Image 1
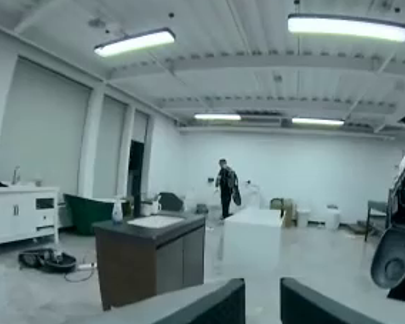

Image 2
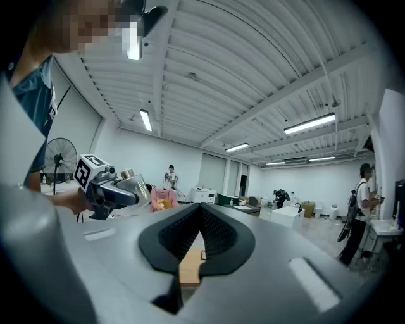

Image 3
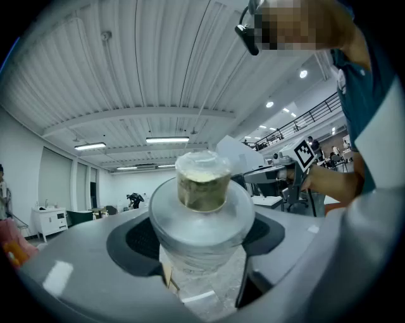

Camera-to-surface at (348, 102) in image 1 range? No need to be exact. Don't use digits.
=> thirteen feet
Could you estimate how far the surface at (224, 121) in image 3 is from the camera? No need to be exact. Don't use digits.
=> eight feet
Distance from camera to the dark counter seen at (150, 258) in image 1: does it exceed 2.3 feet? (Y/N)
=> Y
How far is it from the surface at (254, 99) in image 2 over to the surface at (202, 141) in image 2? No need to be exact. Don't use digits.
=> nine feet
